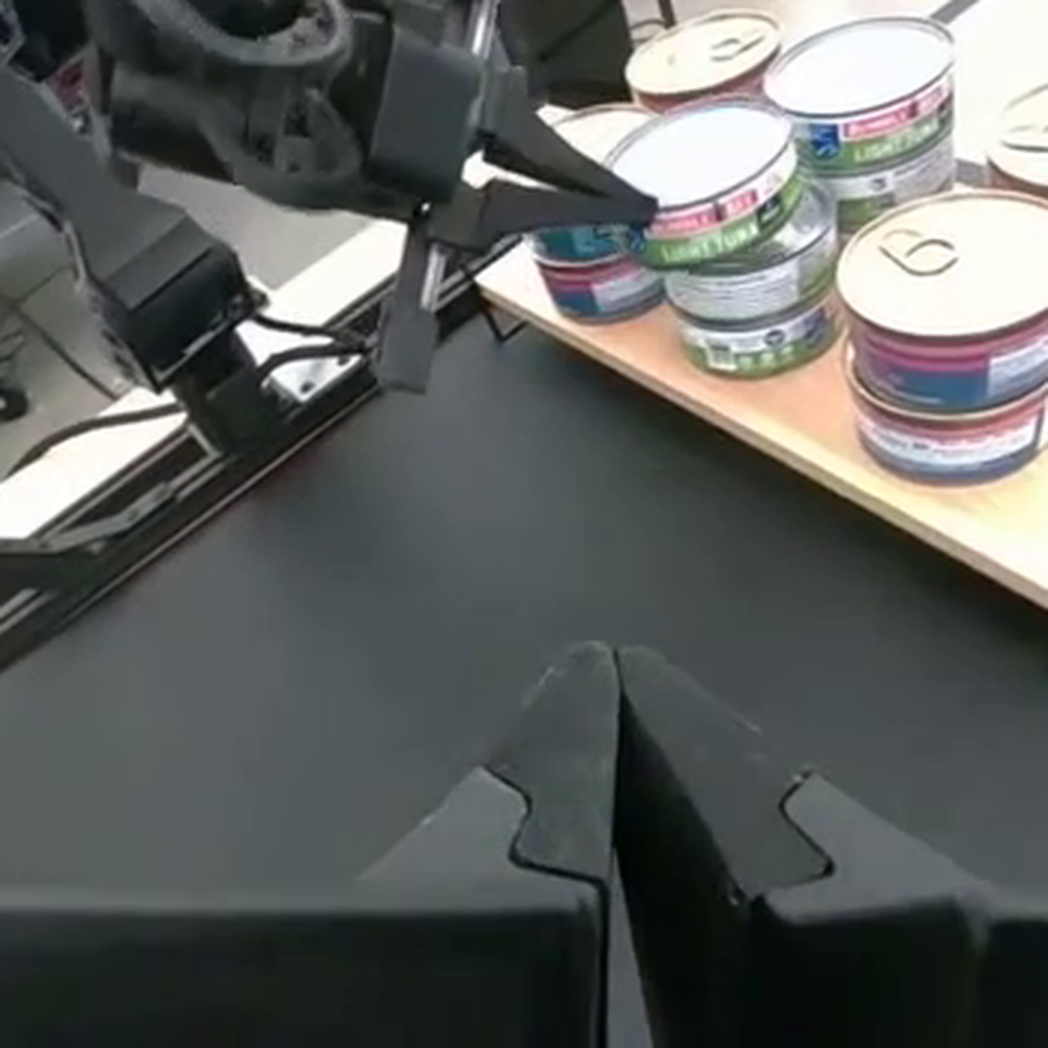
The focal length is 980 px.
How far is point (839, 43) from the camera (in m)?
0.469
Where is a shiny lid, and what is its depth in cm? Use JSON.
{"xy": [962, 264], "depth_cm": 35.8}
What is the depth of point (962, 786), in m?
0.359
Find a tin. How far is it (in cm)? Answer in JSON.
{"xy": [863, 79], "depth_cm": 44.4}
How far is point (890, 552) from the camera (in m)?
0.435
